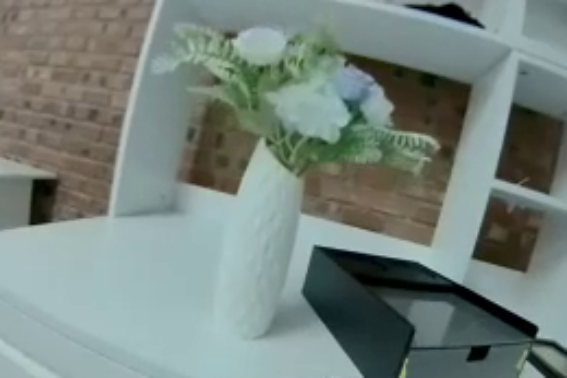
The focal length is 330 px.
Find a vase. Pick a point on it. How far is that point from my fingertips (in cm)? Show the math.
Where the fingertips would meet: pixel (332, 371), depth: about 11.0 cm
Vase: pixel (256, 239), depth: about 30.0 cm
Ahead = object depth - fingertip depth = 30.0 - 11.0 = 19.0 cm
Right of the fingertips: about -5.7 cm
Down from the fingertips: about -3.5 cm
Distance = sqrt(ahead^2 + right^2 + down^2) = sqrt(19.0^2 + (-5.7)^2 + (-3.5)^2) = 20.1 cm
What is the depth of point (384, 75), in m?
0.802
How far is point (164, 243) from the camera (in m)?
0.549
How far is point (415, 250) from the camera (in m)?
0.785
